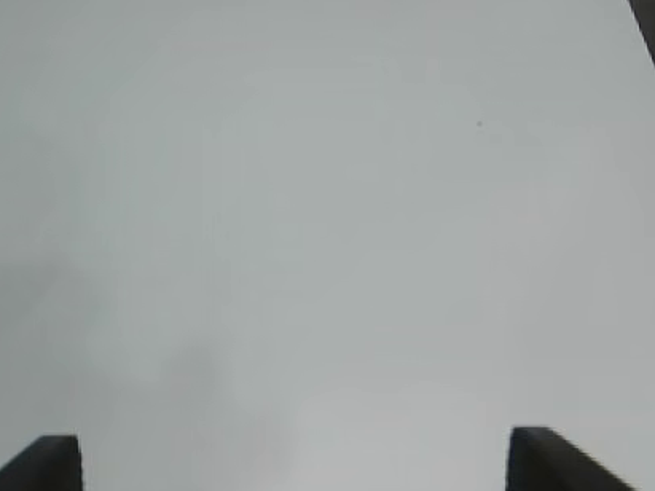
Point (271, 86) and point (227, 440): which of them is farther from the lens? Point (271, 86)
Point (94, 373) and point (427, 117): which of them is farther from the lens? Point (427, 117)
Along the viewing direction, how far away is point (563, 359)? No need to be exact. 40 centimeters
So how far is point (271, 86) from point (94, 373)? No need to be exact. 24 centimeters
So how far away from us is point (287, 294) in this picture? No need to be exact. 42 centimeters
